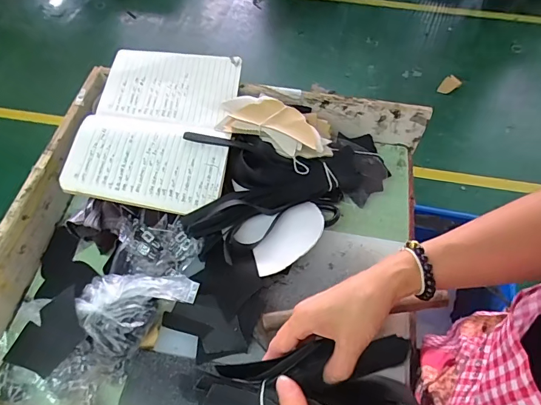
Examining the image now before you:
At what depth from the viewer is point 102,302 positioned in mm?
460

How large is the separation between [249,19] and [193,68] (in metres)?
1.723

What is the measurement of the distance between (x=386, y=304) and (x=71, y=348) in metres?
0.391

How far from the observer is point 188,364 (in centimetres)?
47.2

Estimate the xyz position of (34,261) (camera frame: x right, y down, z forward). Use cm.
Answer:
(-33.9, 8.4, 56.3)

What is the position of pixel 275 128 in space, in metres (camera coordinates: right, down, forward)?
(0.007, -0.109, 0.575)

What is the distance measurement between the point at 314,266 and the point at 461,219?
0.575 metres

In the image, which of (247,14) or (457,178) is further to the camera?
(247,14)

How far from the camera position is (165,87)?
623 millimetres

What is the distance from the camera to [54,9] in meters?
2.316

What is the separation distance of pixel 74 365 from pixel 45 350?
0.132 ft

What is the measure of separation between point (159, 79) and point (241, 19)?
176.2cm

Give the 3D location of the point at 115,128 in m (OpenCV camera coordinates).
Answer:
(-0.225, -0.107, 0.569)

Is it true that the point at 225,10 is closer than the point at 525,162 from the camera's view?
No

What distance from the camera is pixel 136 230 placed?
54.3cm

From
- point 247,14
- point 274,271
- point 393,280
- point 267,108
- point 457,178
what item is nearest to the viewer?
point 393,280

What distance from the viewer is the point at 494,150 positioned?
5.743 ft

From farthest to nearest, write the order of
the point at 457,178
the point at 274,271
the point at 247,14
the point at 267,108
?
the point at 247,14 → the point at 457,178 → the point at 267,108 → the point at 274,271

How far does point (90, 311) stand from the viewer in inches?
18.43

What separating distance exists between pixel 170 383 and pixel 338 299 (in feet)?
0.832

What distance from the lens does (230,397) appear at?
343 mm

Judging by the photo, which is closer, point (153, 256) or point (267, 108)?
point (153, 256)

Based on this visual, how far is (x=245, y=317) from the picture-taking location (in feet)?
1.533
